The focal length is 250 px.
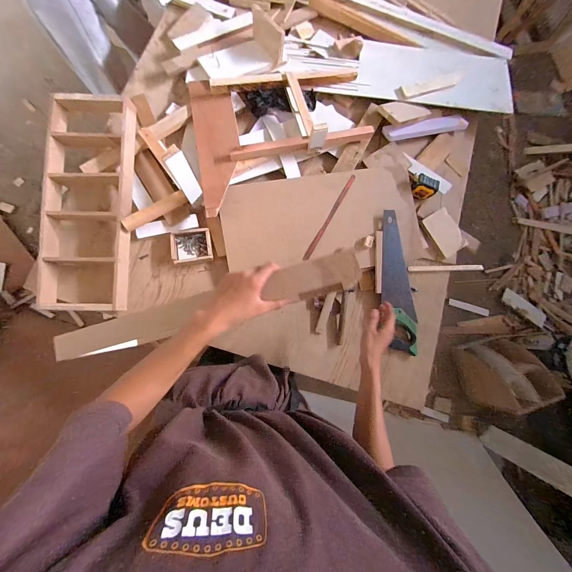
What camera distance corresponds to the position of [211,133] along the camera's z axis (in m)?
0.779

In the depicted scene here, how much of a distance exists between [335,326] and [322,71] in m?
0.853

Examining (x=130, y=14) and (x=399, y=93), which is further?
(x=130, y=14)

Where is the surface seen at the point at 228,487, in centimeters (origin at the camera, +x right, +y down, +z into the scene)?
(-5.4, 18.9, 23.7)

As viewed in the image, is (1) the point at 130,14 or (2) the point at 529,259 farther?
(2) the point at 529,259

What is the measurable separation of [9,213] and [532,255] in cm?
321.2

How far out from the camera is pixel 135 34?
1074 mm

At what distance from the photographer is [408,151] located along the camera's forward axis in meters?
0.849

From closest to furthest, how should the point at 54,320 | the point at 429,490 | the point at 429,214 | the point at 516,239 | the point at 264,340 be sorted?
the point at 429,490
the point at 264,340
the point at 429,214
the point at 54,320
the point at 516,239

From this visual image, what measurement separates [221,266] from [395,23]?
43.35 inches

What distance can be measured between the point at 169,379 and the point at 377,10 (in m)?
1.397

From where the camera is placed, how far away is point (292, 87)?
0.778 metres

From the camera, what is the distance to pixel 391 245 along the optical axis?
2.513 feet

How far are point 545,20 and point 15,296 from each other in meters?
3.732

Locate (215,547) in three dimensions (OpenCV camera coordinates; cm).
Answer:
(-5.2, 19.3, 18.7)

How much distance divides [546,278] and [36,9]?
2867mm

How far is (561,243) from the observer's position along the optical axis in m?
1.665

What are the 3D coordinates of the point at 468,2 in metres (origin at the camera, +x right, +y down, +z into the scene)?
(0.691, -1.072, 0.946)

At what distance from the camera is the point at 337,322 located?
0.768m

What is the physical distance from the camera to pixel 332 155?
0.838 m

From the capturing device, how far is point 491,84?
877 millimetres

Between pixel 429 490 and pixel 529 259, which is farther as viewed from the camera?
pixel 529 259

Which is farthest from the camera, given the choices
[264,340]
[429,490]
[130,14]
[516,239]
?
[516,239]
